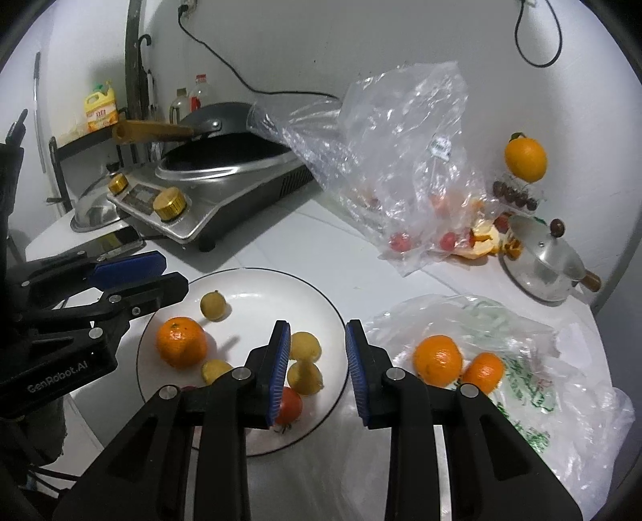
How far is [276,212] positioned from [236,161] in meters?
0.109

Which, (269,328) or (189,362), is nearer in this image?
(189,362)

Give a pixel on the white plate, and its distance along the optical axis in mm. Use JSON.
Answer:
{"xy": [321, 305], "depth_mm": 212}

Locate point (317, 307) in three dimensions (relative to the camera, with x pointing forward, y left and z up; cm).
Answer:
(21.3, 0.0, -4.0)

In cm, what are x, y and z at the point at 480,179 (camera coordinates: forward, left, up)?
(35.3, -29.1, 14.7)

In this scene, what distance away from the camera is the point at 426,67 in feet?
0.698

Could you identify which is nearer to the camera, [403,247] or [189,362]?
[189,362]

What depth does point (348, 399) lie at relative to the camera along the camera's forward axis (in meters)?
0.169

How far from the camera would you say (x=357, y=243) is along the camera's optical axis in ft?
1.113

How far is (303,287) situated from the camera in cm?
22.6

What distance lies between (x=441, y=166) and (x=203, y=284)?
1.037 ft

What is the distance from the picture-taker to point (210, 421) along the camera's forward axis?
54mm

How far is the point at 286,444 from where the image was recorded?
12.0 centimetres

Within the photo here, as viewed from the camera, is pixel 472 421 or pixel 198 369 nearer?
pixel 472 421

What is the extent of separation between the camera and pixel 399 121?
9.90 inches

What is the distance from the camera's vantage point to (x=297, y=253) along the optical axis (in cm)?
31.7

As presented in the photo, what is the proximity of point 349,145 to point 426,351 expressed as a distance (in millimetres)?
245

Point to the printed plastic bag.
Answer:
[534, 361]

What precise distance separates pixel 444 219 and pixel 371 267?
11.9 cm
